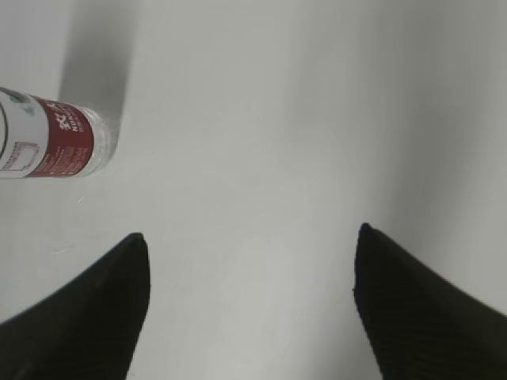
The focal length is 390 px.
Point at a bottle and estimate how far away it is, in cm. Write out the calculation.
Location: (50, 138)
Edge pixels: (59, 102), (59, 176)
Size in the image = 176 - 102 = 74 px
True size: about 5.7 cm
Depth = focal length * true size / size in the image = 390 * 5.7 / 74 = 30.0 cm
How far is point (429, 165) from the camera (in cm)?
30.6
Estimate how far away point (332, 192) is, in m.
0.318
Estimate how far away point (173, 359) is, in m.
0.346
